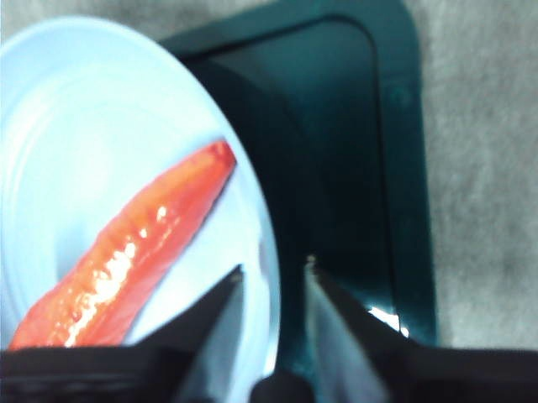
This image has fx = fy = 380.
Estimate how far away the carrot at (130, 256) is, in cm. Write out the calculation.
Real size ≈ 3.0 cm
Edge pixels: (102, 230), (158, 281)
Size in pixels = sqrt((158 - 102)^2 + (281 - 230)^2) = 76 px
Depth = focal length * real size / size in pixels = 380 * 3.0 / 76 = 15.0 cm
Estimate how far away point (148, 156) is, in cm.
16.5
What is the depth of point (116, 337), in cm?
16.6
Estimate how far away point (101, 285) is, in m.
0.147
